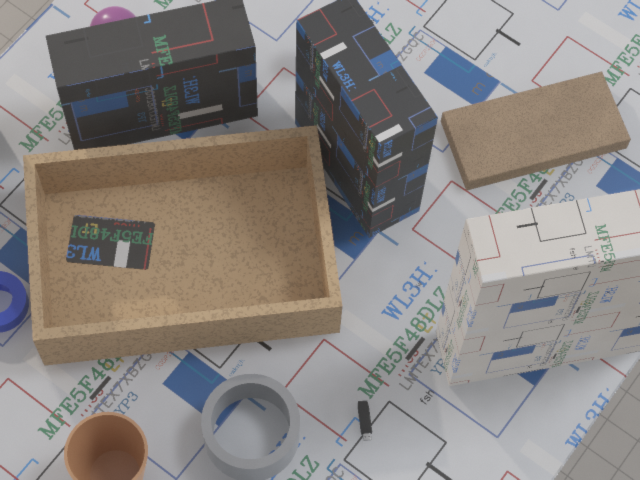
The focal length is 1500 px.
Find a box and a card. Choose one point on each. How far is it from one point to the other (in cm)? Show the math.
Box: at (363, 114), depth ≈ 139.2 cm
Card: at (110, 242), depth ≈ 156.1 cm
Difference across the image ≈ 28.4 cm
Depth difference = 156.1 - 139.2 = 16.9 cm
Distance = sqrt(difference across the image^2 + depth difference^2) = sqrt(28.4^2 + 16.9^2) = 33.0 cm
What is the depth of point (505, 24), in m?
1.682
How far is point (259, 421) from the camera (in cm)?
149.2
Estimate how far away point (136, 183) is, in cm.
158.6
